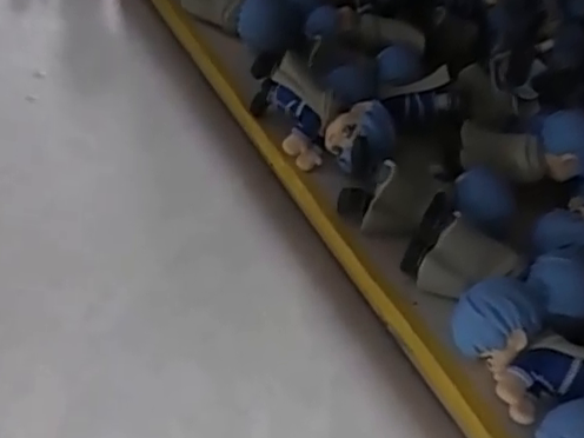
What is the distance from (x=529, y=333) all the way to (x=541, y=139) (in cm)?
10.3

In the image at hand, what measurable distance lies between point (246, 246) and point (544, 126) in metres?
0.129

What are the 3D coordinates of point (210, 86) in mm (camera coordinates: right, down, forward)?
(-38, -62, 330)

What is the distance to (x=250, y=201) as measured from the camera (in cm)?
27.8

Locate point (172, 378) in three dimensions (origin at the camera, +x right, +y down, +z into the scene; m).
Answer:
(-0.037, 0.049, 0.216)

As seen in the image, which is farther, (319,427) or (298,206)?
(298,206)

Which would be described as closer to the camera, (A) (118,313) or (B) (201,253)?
(A) (118,313)

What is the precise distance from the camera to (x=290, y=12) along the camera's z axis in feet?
1.069

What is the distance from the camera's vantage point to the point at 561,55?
1.038 ft

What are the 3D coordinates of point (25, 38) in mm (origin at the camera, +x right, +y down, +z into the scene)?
(-125, -84, 330)

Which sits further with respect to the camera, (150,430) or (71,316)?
(71,316)

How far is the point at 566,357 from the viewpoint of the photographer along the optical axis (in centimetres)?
20.7

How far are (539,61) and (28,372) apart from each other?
0.231 meters

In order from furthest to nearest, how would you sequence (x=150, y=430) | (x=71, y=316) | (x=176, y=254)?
(x=176, y=254)
(x=71, y=316)
(x=150, y=430)

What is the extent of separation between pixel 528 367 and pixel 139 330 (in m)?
0.120

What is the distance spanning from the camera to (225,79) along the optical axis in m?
0.320

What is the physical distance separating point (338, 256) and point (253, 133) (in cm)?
7.3

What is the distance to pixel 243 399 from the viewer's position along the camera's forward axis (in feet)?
0.705

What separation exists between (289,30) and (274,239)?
0.389 ft

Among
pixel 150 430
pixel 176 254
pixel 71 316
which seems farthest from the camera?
pixel 176 254

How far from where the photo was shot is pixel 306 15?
0.329 metres

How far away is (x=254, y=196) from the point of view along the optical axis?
28.2cm

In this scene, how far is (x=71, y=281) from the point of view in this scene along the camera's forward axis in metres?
0.238
